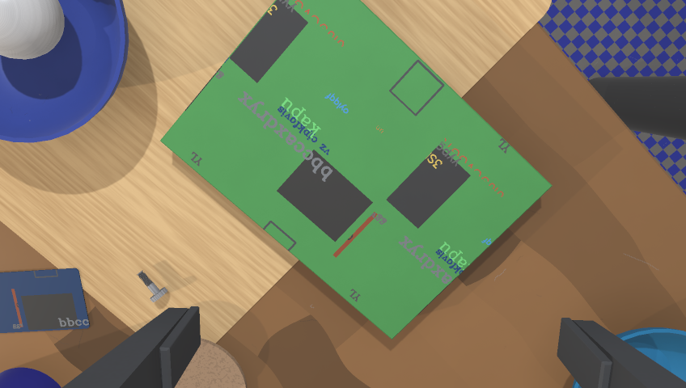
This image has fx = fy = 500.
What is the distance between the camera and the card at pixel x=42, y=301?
The camera is separated from the card at pixel x=42, y=301 by 41.3 centimetres.
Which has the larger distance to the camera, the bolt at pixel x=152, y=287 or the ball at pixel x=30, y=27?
Looking at the bolt at pixel x=152, y=287 and the ball at pixel x=30, y=27, the one further back is the bolt.
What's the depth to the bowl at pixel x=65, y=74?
From where the picture was taken, the bowl at pixel x=65, y=74 is about 36.8 centimetres away.
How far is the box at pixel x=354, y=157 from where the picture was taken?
The z-distance from the camera to the box at pixel x=354, y=157 is 35.4 centimetres.
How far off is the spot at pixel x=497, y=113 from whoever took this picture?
The z-distance from the camera to the spot at pixel x=497, y=113 is 36.9 centimetres.
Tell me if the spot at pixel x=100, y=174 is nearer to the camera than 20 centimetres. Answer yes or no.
no
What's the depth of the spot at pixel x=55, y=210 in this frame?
In camera coordinates, the spot at pixel x=55, y=210 has a depth of 39.6 centimetres.
